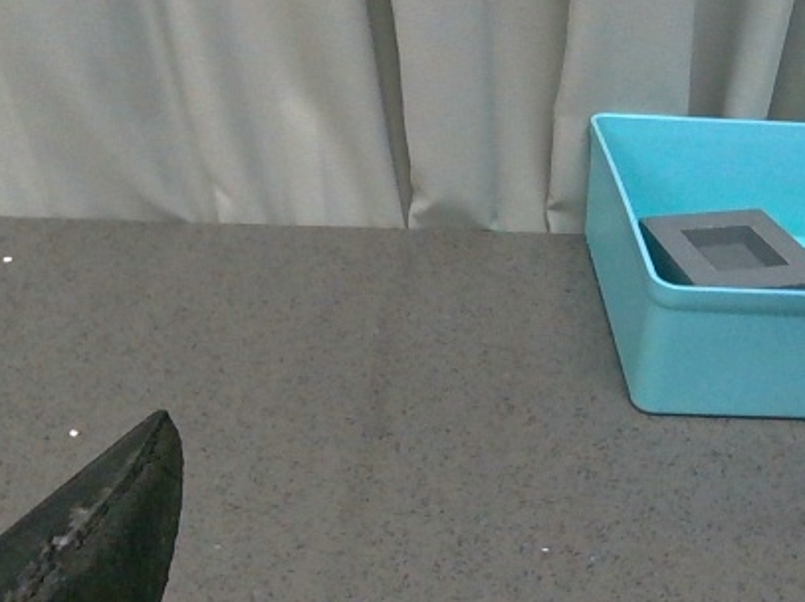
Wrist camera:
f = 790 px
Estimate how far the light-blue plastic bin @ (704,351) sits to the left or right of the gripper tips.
151 millimetres right
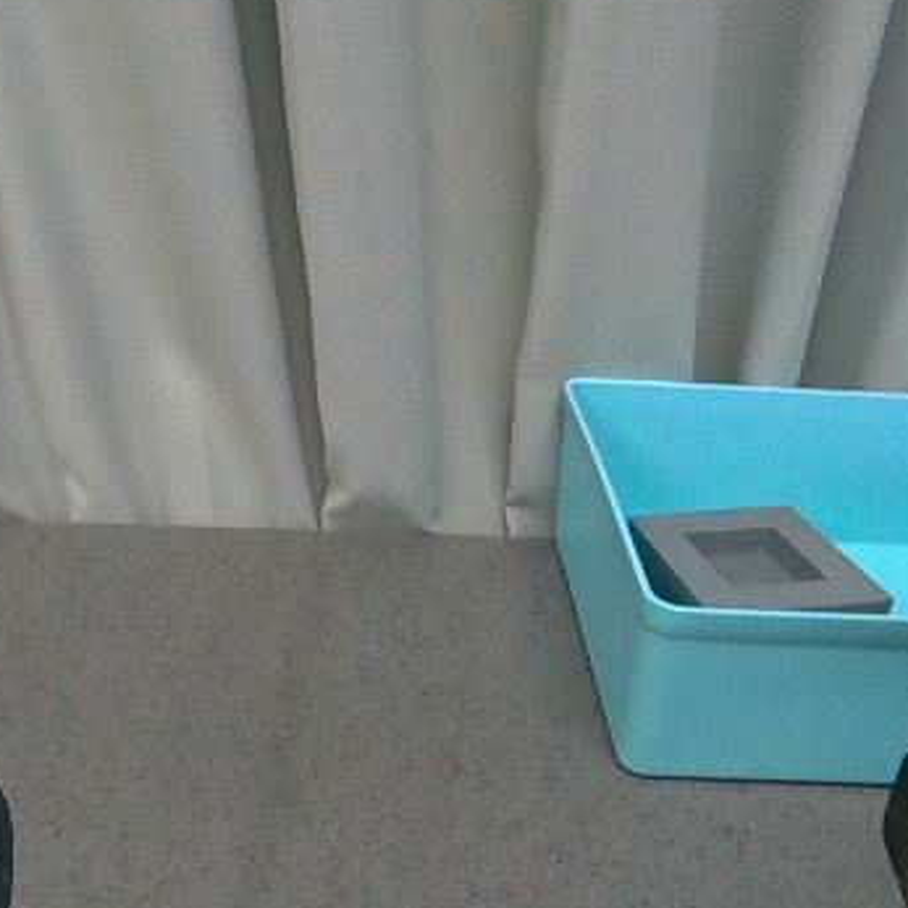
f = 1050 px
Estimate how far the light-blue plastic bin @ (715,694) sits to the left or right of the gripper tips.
153 millimetres right
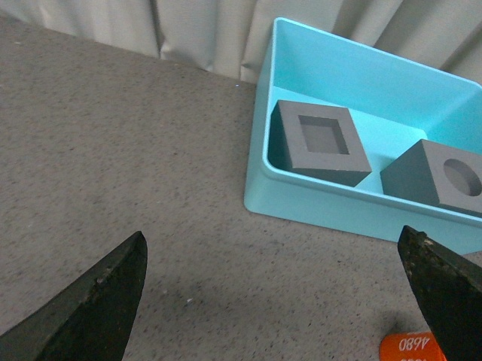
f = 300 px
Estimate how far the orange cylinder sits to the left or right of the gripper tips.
139 millimetres right
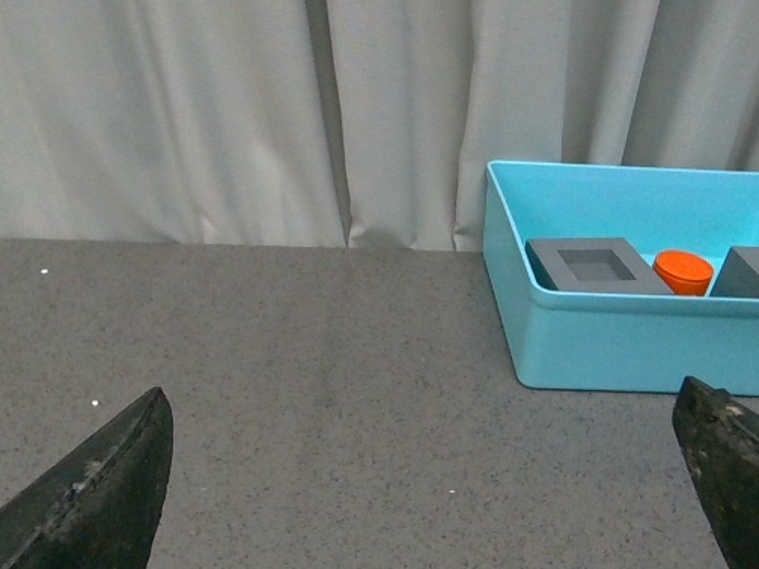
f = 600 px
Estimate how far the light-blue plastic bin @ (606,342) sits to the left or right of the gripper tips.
177 millimetres right
